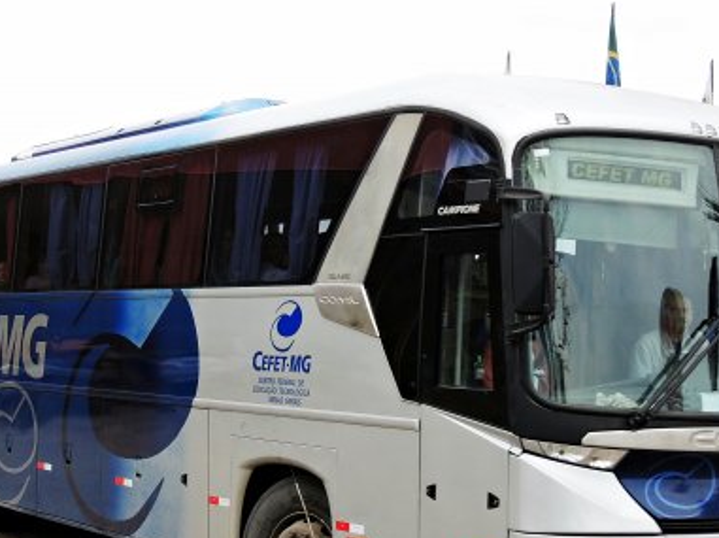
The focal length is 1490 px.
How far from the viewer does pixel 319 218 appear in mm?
8908

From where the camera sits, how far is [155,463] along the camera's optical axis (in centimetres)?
1038

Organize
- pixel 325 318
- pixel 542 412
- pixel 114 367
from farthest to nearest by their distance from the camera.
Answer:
pixel 114 367
pixel 325 318
pixel 542 412

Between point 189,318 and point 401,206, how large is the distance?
240 centimetres

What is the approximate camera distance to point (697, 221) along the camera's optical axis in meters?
7.62

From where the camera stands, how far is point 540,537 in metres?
7.03

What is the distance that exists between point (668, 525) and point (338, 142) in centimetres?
310

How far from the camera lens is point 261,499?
9265 millimetres

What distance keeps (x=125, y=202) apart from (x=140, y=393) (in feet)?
4.97

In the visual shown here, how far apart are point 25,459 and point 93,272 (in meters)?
1.95

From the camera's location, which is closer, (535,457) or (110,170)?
(535,457)

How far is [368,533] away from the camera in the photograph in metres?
8.16

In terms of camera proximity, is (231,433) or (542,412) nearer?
(542,412)

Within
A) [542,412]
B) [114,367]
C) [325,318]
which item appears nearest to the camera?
[542,412]

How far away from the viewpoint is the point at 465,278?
25.1 ft

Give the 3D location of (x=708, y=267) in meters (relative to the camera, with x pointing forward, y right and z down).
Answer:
(7.51, 1.76, -0.01)

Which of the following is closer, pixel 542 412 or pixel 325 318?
pixel 542 412

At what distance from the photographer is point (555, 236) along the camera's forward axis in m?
7.36

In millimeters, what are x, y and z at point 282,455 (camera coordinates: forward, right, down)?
(9025, -468, 1131)

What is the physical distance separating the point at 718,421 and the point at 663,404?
345 millimetres

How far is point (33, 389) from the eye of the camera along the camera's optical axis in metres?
12.3

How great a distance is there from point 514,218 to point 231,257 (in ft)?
10.4

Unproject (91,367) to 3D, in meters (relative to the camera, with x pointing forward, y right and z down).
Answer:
(11.32, -2.03, 0.74)
